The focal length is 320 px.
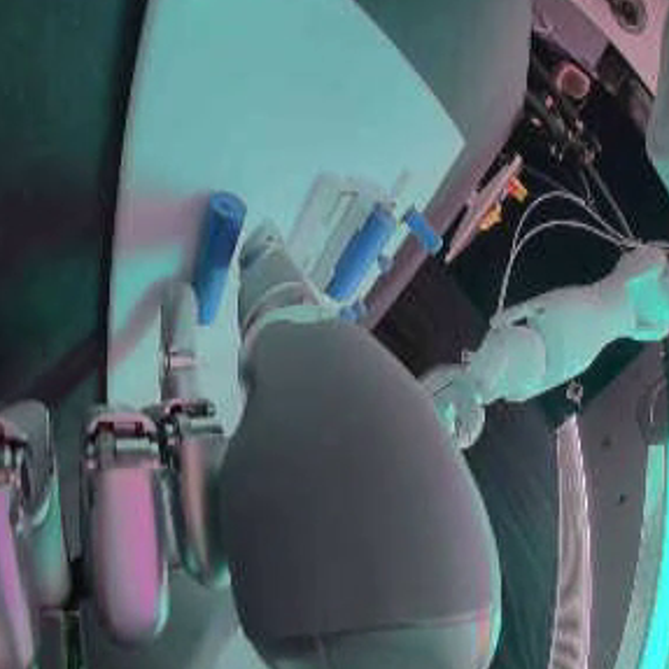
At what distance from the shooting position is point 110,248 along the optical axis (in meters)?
0.09

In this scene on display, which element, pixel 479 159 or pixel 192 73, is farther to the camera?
pixel 479 159

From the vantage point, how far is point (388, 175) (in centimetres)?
23.6

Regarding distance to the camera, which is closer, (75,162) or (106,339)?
(75,162)

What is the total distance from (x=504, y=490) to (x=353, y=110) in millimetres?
2009

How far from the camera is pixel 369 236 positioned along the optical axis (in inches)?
8.03

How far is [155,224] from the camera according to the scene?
0.10m

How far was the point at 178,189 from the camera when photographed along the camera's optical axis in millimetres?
97

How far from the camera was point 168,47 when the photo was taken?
2.56 inches

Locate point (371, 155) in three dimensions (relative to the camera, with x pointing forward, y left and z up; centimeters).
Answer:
(19.4, -2.7, 9.1)

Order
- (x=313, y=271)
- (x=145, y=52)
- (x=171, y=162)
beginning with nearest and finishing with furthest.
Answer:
(x=145, y=52) → (x=171, y=162) → (x=313, y=271)

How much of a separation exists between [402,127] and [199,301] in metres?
0.17

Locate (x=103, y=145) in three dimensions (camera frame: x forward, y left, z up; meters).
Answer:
(0.069, 0.063, 0.047)

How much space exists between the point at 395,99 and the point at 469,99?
167mm

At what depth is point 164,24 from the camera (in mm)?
60

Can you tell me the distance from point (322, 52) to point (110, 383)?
155 millimetres

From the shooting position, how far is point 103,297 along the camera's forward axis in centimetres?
10.0

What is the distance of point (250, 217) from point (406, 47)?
0.12 metres

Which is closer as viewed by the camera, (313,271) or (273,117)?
(273,117)

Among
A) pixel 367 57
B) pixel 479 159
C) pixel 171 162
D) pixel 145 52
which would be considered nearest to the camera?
pixel 145 52

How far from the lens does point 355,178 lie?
7.72 inches

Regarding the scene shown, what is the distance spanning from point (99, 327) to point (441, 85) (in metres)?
0.26

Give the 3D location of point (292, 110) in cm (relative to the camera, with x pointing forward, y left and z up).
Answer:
(11.9, 1.3, 7.4)
